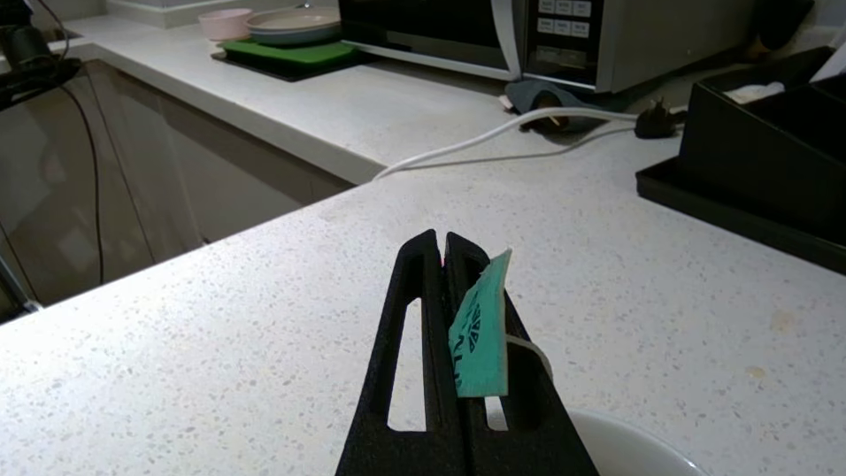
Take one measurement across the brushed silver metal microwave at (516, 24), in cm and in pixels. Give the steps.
Real size: about 55.8 cm
Edge pixels: (342, 24), (749, 24)
Size in pixels = 749 - 342 = 407 px
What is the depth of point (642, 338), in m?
0.334
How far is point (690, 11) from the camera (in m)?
0.653
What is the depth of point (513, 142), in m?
0.588
